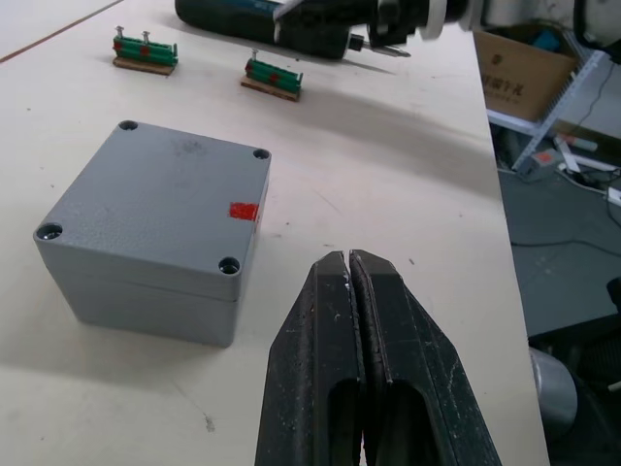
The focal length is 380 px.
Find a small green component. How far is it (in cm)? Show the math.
Location: (262, 72)
Edges: (246, 67), (299, 84)
Apparent size = √((299 - 246)² + (84 - 67)²) = 56 px
Real size ≈ 4.6 cm
Distance from the camera = focal length · real size / apparent size = 380 · 4.6 / 56 = 31.2 cm
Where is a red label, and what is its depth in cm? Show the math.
Location: (243, 211)
Edges: (229, 208), (257, 213)
Apparent size = √((257 - 229)² + (213 - 208)²) = 28 px
Real size ≈ 1.1 cm
Distance from the camera = focal length · real size / apparent size = 380 · 1.1 / 28 = 14.9 cm
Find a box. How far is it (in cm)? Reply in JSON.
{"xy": [146, 245], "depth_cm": 13.2}
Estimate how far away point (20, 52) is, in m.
0.282
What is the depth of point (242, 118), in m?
0.287
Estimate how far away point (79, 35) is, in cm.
31.3
